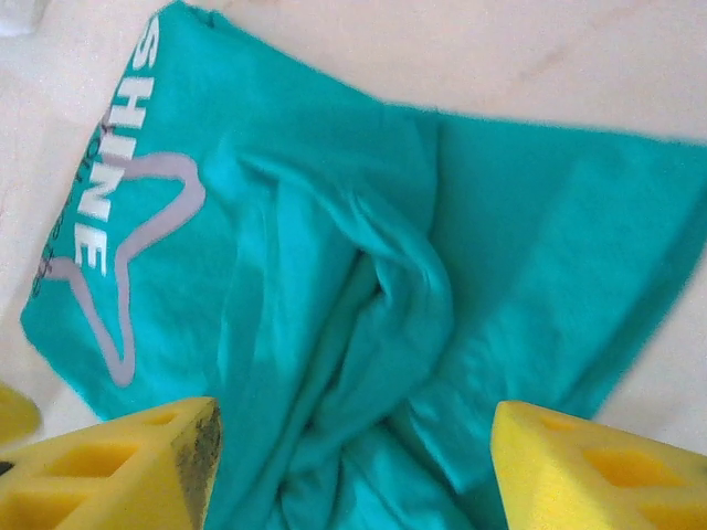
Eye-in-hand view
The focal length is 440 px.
* **front-most of pixel <561, 151>, pixel <652, 460>:** Pixel <652, 460>.
* **depth of pixel <64, 104>:** 337 millimeters.
* **pixel <465, 101>-pixel <677, 97> closer to camera:** Pixel <677, 97>.
* **range to pixel <629, 395>:** 132 millimeters.
* **distance camera to pixel <155, 158>:** 215 millimeters.
* **dist pixel <652, 460> to pixel <64, 104>:** 414 millimeters.
